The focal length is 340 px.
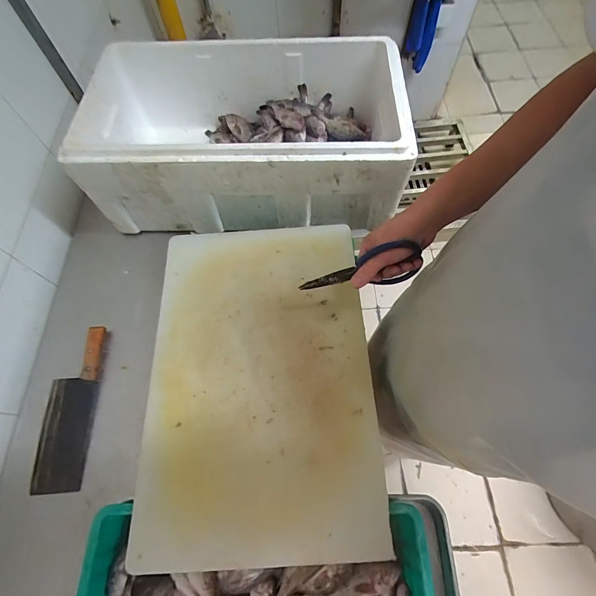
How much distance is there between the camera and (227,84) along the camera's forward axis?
89.6 cm

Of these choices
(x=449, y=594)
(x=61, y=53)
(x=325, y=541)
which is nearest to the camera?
(x=325, y=541)

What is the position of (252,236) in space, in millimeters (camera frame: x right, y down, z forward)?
(-97, -130, 724)

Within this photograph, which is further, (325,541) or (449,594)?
(449,594)

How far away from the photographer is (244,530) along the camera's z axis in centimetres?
49.7

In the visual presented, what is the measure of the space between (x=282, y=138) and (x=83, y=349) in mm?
693

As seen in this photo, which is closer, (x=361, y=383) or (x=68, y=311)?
(x=361, y=383)

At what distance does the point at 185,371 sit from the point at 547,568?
1.449 m

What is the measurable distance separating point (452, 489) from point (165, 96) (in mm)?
1627

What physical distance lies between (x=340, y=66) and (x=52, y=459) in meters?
1.091

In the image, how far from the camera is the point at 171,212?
0.822 metres

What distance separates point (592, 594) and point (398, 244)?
59.62 inches

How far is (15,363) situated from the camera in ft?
2.368

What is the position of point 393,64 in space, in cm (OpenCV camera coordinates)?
(22.0, -53.7, 78.2)

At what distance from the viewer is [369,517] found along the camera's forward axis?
50.7 centimetres

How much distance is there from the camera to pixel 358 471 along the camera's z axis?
537mm

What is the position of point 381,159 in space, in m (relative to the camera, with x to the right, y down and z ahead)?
(0.159, -0.263, 0.647)

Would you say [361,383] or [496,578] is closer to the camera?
[361,383]

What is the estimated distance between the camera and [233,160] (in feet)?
2.135

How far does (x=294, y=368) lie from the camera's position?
0.606 m

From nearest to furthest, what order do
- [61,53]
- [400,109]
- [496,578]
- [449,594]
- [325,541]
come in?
[325,541] < [449,594] < [400,109] < [61,53] < [496,578]

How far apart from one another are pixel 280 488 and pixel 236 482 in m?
0.070

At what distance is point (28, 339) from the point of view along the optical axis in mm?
752
